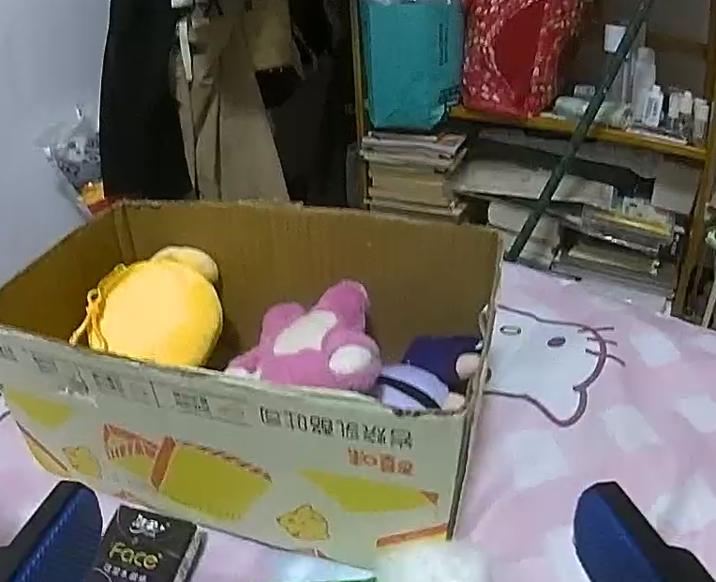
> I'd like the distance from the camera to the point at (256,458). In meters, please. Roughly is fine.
0.22
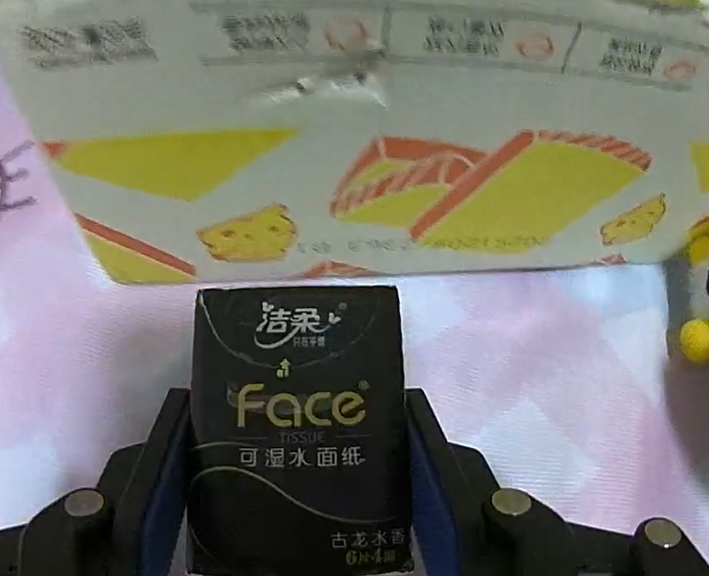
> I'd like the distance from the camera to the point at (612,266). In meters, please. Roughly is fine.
0.19
